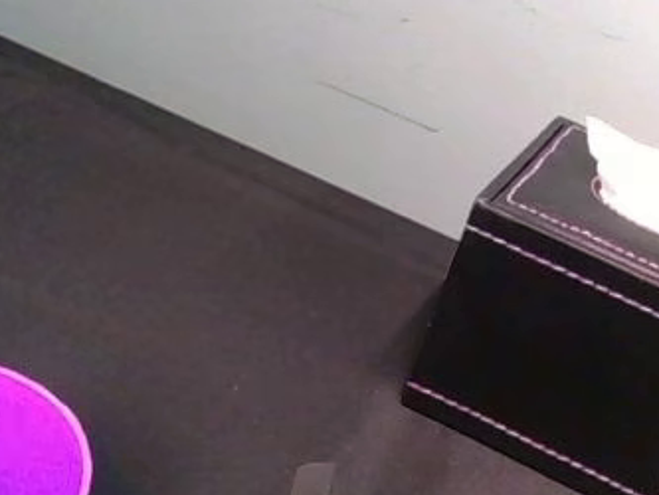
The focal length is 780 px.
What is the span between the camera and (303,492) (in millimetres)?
170

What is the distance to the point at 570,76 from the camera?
0.622 meters

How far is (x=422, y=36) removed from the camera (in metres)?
0.670

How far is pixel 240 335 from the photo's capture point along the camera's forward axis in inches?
12.87

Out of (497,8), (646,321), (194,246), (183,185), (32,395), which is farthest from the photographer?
(497,8)

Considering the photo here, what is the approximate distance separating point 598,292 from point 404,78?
0.469 m

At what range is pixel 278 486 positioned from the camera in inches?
10.35

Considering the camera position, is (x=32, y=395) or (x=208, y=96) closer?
(x=32, y=395)

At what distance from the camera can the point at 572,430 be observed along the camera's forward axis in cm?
27.7

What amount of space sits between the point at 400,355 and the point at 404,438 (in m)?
0.051

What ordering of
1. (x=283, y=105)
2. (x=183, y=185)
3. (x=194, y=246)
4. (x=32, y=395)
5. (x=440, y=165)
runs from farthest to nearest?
(x=283, y=105) > (x=440, y=165) > (x=183, y=185) > (x=194, y=246) > (x=32, y=395)

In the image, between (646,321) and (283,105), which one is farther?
(283,105)

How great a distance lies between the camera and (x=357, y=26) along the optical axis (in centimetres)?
69.5

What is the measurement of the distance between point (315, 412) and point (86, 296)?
0.105m

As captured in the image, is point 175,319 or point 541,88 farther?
point 541,88

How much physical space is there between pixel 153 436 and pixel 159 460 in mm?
11

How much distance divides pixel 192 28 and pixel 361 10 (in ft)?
0.576

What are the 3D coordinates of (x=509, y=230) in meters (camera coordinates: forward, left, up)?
(0.258, -0.060, 0.006)

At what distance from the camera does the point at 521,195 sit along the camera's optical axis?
0.895 feet

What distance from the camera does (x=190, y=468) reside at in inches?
10.35

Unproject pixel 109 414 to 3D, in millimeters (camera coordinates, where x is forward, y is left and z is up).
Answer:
(277, 74, -58)

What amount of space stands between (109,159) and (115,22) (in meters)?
0.435

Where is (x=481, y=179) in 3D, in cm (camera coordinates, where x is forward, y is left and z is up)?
(69.0, -13.6, 6.1)
